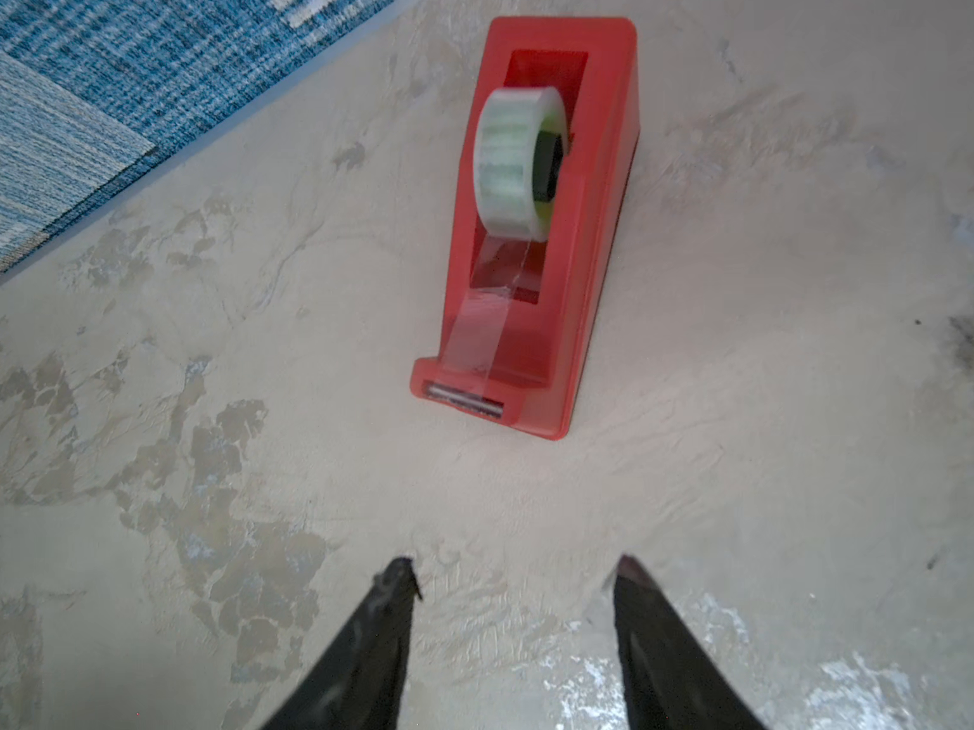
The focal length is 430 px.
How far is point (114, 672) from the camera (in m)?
0.263
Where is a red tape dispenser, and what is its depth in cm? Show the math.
Location: (552, 129)
Edges: (488, 419), (578, 18)
Size in the image = √((578 - 488)² + (419 - 18)²) = 411 px
Physical size ≈ 14.3 cm
Distance = focal length × physical size / size in the image = 430 × 14.3 / 411 = 15.0 cm
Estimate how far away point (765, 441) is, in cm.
18.6
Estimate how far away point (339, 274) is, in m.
0.255
